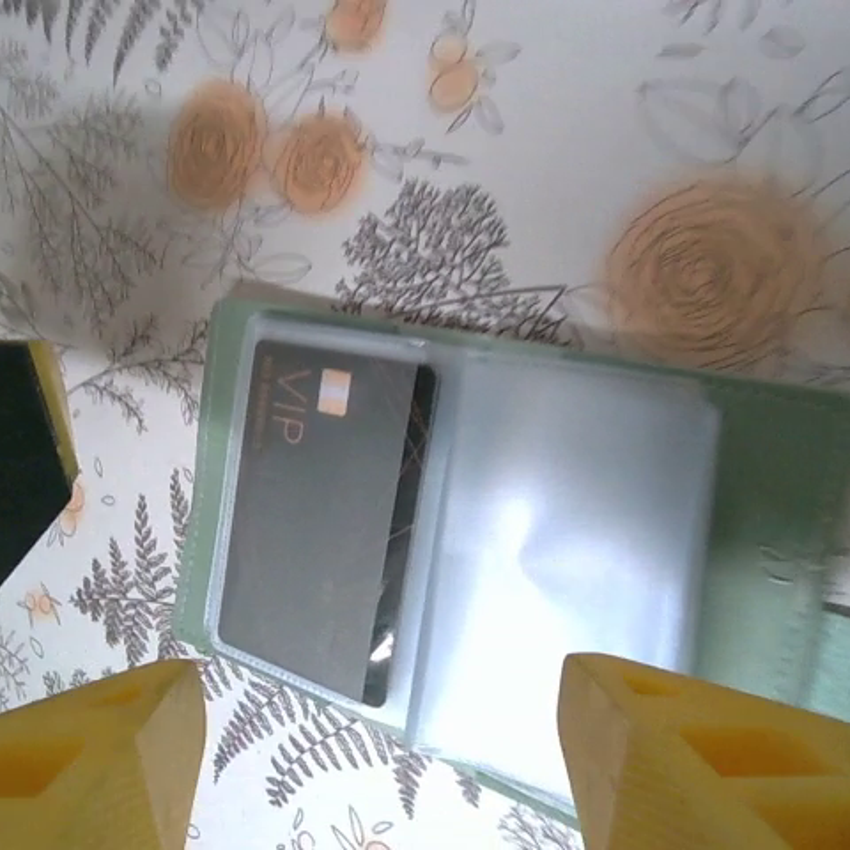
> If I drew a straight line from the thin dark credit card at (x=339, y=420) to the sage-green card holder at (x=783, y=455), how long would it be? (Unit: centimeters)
9.8 cm
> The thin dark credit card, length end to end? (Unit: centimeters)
8.5 cm
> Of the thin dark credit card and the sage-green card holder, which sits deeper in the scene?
the thin dark credit card
